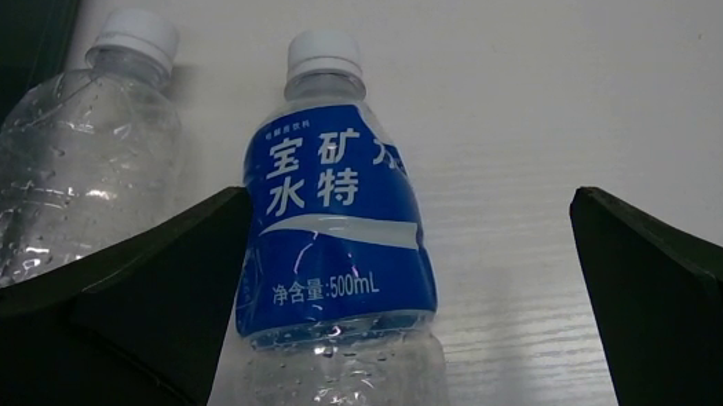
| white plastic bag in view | NO |
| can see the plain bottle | YES |
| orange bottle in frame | NO |
